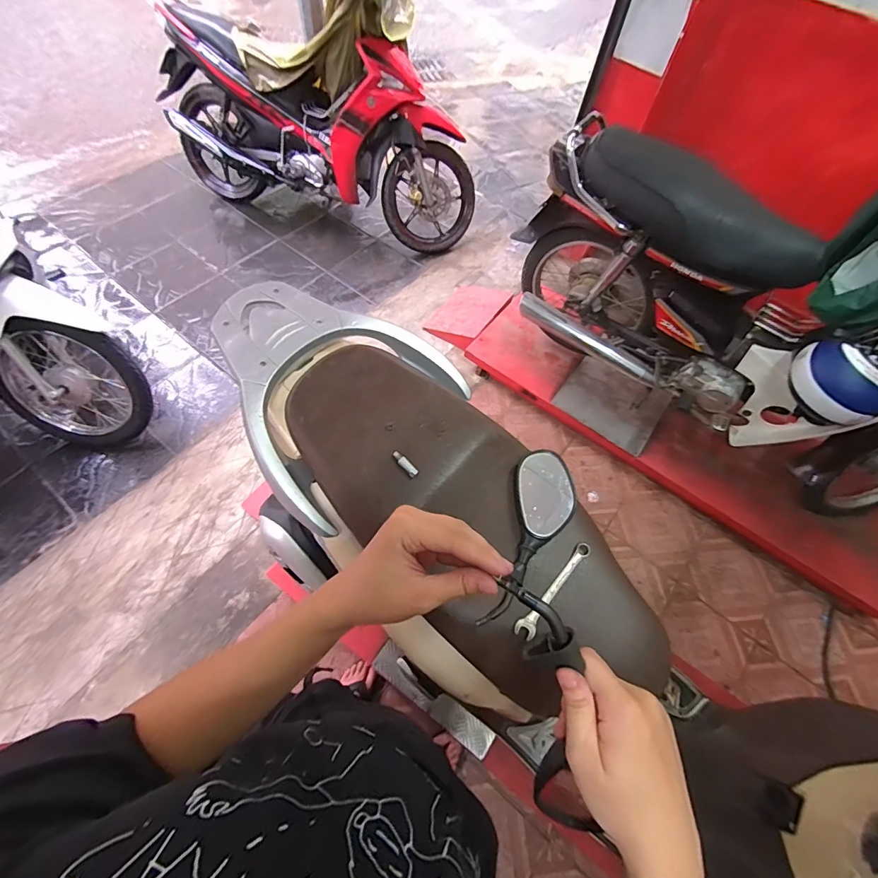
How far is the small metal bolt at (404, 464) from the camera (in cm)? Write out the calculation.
Opposite edges: (393, 452), (416, 476)
Actual span: about 5.0 cm
Span in pixels = sqrt((416 - 393)^2 + (476 - 452)^2) = 33 px
Focal length: about 430 px
Depth = focal length * actual span / span in pixels = 430 * 5.0 / 33 = 65.2 cm
